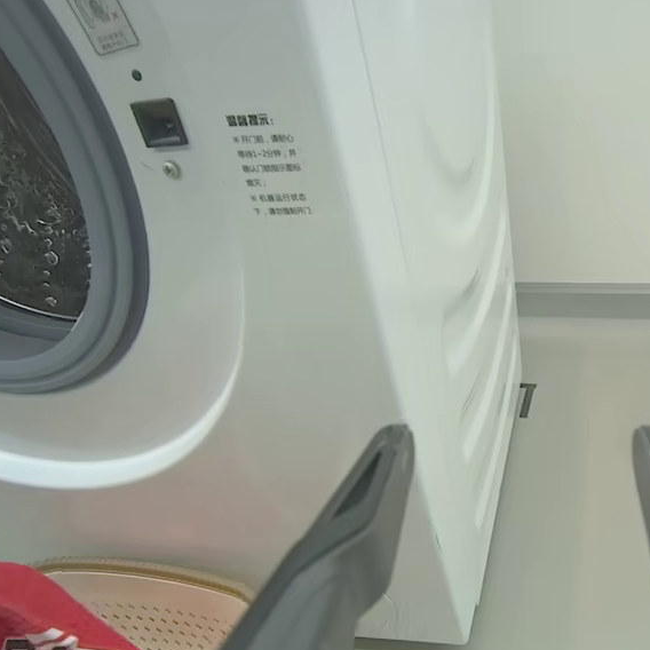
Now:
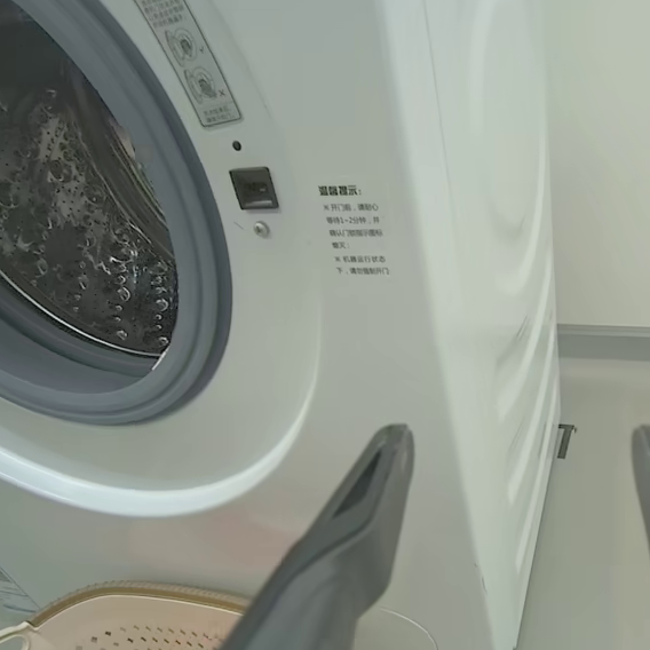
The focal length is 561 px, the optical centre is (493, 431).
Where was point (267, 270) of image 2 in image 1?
[182, 216]
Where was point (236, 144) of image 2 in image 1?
[135, 74]
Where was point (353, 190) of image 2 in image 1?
[264, 119]
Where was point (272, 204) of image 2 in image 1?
[181, 140]
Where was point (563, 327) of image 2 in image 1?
[522, 285]
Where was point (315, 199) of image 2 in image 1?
[224, 131]
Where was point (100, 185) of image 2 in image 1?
[19, 142]
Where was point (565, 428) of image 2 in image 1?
[527, 387]
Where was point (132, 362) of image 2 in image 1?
[55, 326]
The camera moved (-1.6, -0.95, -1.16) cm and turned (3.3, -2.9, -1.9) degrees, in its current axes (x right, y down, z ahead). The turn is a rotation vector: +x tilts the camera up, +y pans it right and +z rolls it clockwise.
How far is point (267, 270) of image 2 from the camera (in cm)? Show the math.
Match in image 1: (182, 216)
Lens distortion: small
Without the rotation = (182, 216) rotated by (-3.3, 2.9, 1.9) degrees = (230, 248)
Shift in x = 230 - 267 = -37 px
Pixels from centre = 230 - 493 = -263 px
Depth = (focal length * move right - pixels from centre * move ahead) / shift = (561 * (-1.6) - (-263) * (-1.16)) / (-37) = (-897.6 - 305.08) / (-37) = -1202.68 / (-37) = 32.5 cm
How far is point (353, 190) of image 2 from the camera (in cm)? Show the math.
Match in image 1: (264, 119)
Lens distortion: small
Without the rotation = (264, 119) rotated by (-3.3, 2.9, 1.9) degrees = (312, 159)
Shift in x = 312 - 353 = -41 px
Pixels from centre = 312 - 493 = -181 px
Depth = (focal length * move right - pixels from centre * move ahead) / shift = (561 * (-1.6) - (-181) * (-1.16)) / (-41) = (-897.6 - 209.96) / (-41) = -1107.56 / (-41) = 27.0 cm
